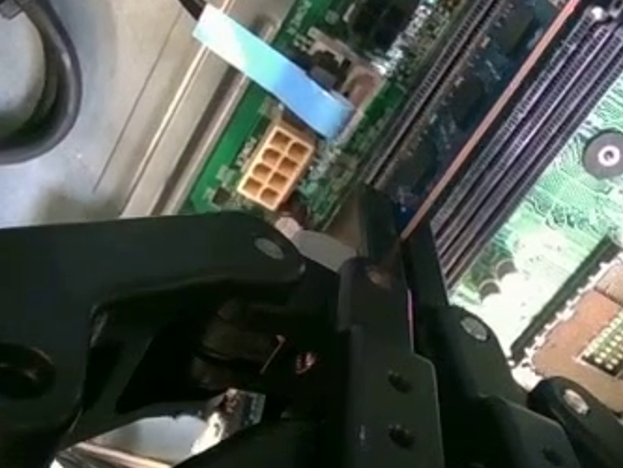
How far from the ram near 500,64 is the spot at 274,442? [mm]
105 mm
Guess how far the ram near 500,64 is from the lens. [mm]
158 mm
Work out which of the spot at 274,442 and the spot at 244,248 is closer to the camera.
The spot at 274,442
